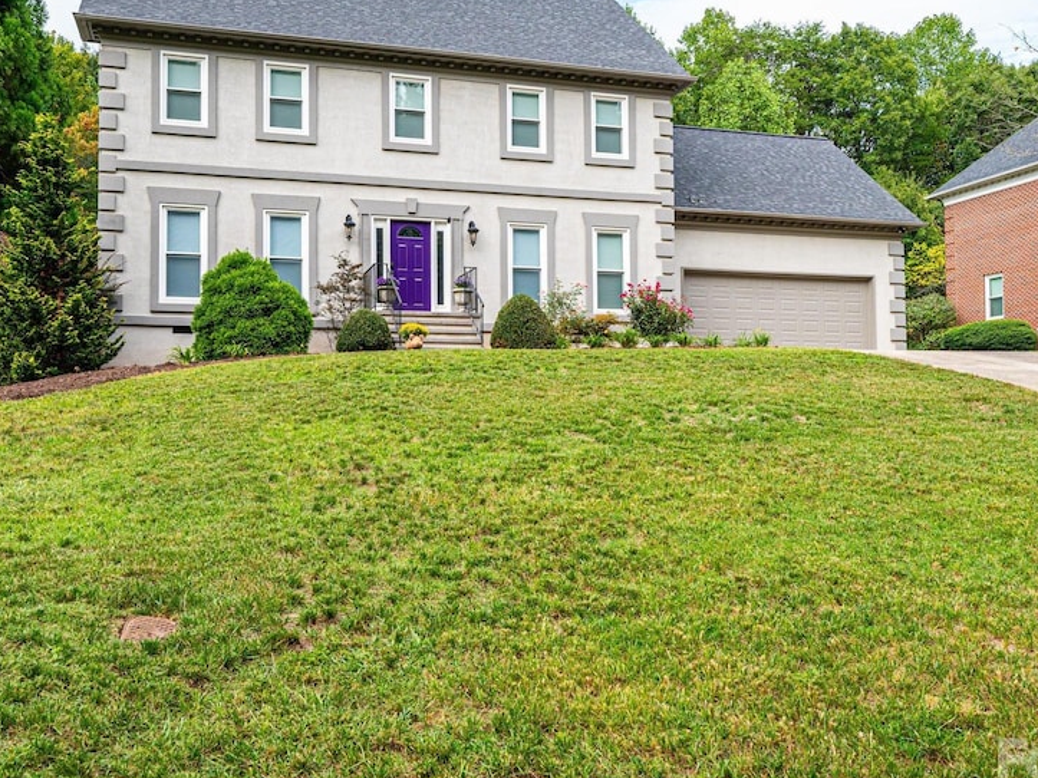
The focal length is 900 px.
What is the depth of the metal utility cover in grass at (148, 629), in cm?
472.1
